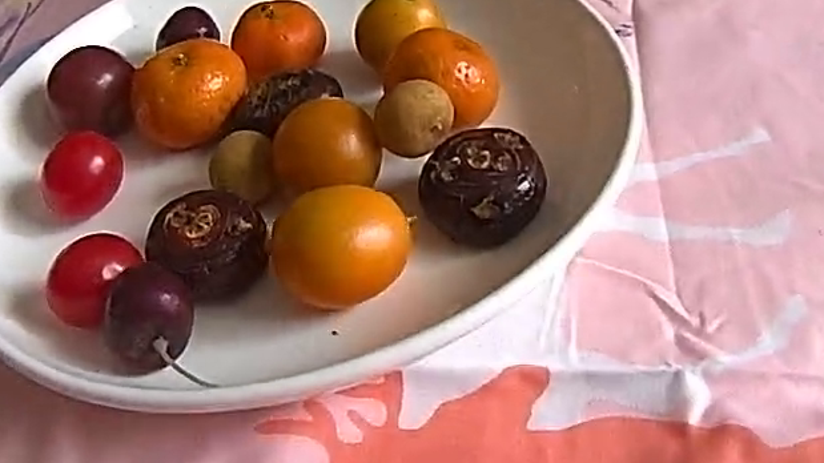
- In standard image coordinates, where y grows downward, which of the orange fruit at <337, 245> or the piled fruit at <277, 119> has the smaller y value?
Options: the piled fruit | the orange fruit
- the piled fruit
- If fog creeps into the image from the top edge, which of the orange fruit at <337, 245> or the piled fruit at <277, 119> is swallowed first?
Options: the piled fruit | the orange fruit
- the piled fruit
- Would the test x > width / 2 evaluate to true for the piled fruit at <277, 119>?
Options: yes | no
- no
